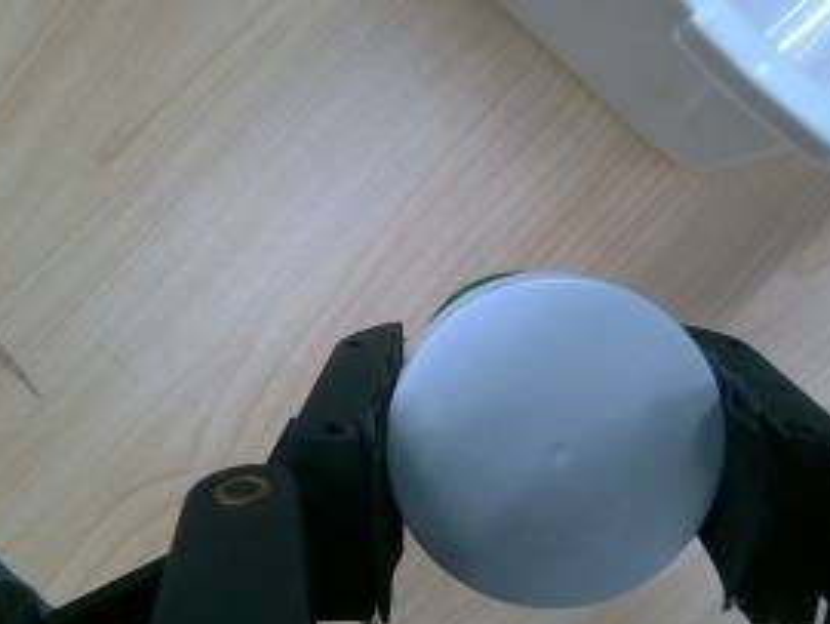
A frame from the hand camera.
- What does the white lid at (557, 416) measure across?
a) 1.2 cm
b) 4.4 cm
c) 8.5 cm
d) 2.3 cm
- b
